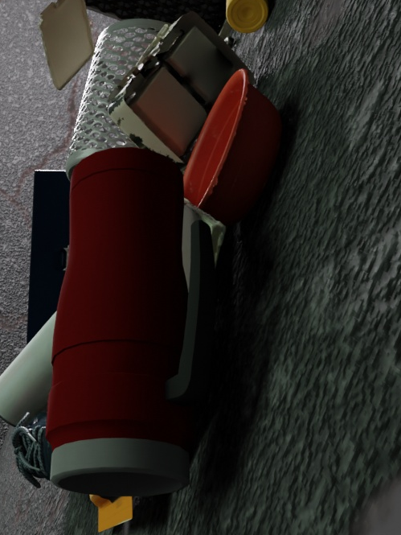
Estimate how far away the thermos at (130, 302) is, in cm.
44.0
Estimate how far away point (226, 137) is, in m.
0.536
